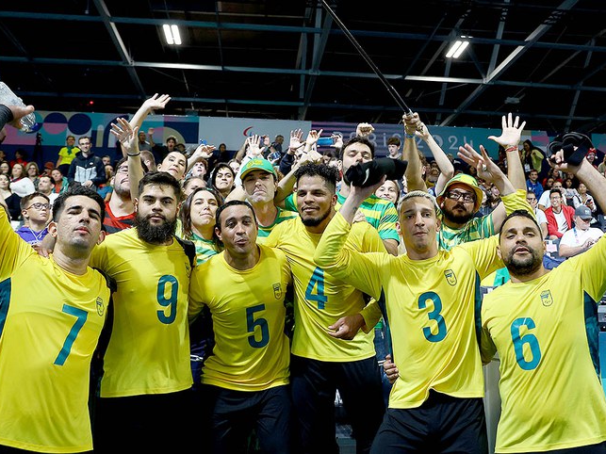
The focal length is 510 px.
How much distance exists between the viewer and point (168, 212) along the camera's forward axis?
11.8 feet

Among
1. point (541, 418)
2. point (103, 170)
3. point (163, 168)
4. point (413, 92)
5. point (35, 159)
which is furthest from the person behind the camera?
point (413, 92)

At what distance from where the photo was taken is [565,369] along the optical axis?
281cm

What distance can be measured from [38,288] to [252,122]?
11.7m

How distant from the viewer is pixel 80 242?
305cm

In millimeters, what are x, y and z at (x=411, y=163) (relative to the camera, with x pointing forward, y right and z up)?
(4559, 971, 570)

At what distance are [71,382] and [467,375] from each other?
222 cm

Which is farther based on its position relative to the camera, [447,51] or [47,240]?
[447,51]

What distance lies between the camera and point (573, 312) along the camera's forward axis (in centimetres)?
291

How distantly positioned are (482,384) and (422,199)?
1158 mm

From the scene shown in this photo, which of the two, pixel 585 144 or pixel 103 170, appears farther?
pixel 103 170

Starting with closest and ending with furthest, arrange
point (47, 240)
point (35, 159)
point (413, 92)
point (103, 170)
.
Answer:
point (47, 240) → point (103, 170) → point (35, 159) → point (413, 92)

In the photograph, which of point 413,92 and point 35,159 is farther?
point 413,92

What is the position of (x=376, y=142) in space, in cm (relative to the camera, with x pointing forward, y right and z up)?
(1417, 204, 234)

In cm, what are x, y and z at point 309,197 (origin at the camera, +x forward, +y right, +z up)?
(359, 5, 21)

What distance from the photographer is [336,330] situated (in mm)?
3262

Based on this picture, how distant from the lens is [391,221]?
4.31 meters

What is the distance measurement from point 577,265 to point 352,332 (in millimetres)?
1425

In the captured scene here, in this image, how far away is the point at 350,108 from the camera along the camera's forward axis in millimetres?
18702

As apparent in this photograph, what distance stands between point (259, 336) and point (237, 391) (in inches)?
14.8

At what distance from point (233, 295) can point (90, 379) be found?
3.32ft

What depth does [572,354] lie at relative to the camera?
9.28 ft

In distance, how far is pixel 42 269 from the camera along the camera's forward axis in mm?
2970
